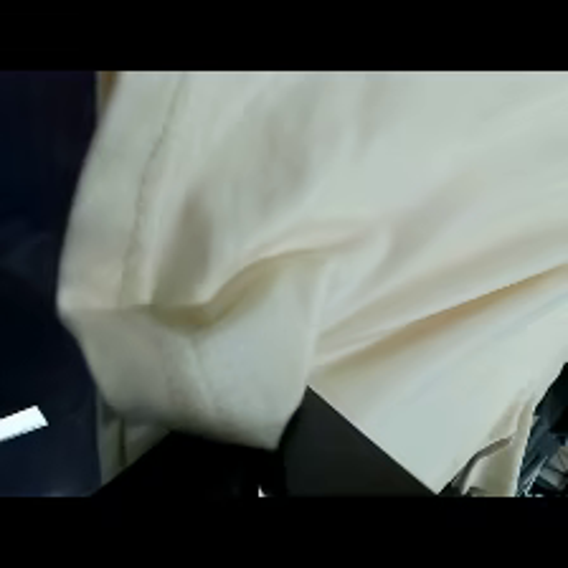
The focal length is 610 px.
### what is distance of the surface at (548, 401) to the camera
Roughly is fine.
832 millimetres

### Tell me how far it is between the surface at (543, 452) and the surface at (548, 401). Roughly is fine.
147 millimetres

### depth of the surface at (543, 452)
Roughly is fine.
936 millimetres

